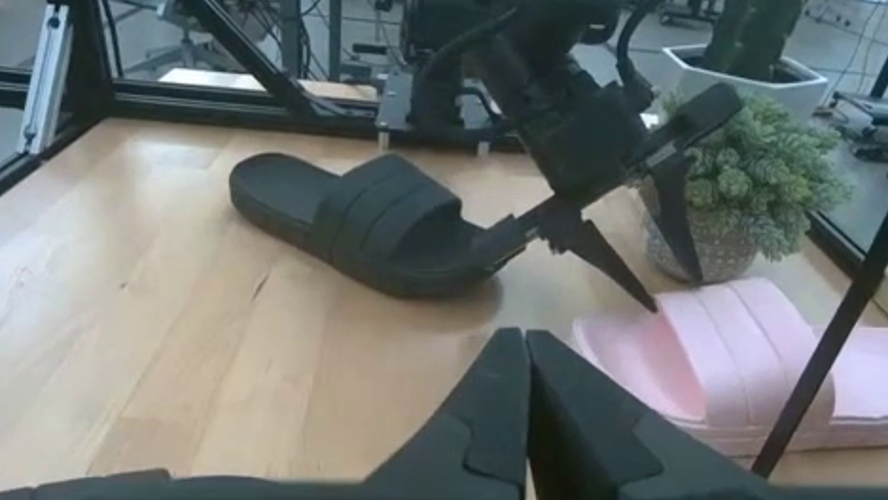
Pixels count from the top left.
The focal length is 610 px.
Relative to the black slide at [373, 218], the pink slide at [705, 358] is on the right in the image.
The vertical direction in the picture that takes the black slide at [373, 218] to the pink slide at [705, 358] is down.
